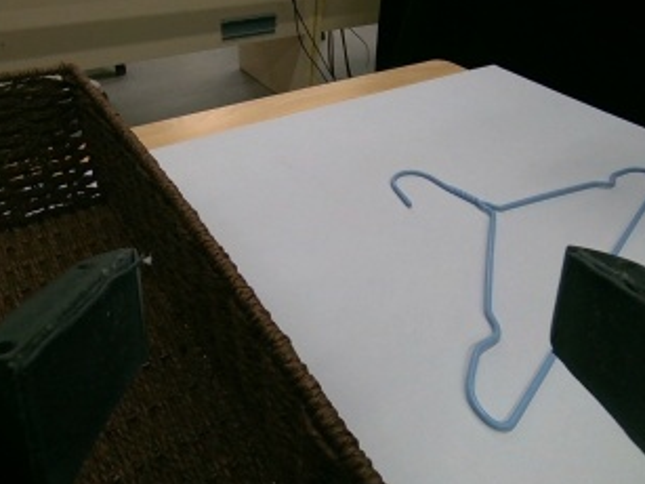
Camera distance of point (51, 85) (centimeters)? Format: JSON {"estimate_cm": 31.4}
Camera distance of point (406, 89) (centimeters)? Format: JSON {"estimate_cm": 63.1}
Camera distance of point (484, 285) (centimeters)? Format: JSON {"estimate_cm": 35.3}
Camera distance of point (549, 112) (centimeters)? Format: JSON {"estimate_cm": 60.7}
Camera distance of point (303, 455) (centimeters)? Format: JSON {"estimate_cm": 16.0}
Camera distance of point (328, 344) (centimeters)? Format: JSON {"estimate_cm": 30.0}
Can you measure point (484, 285) to point (51, 85) (centimeters)? Format: JSON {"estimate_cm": 35.0}
depth of point (13, 188)
(in centimeters) Format: JSON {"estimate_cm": 33.5}
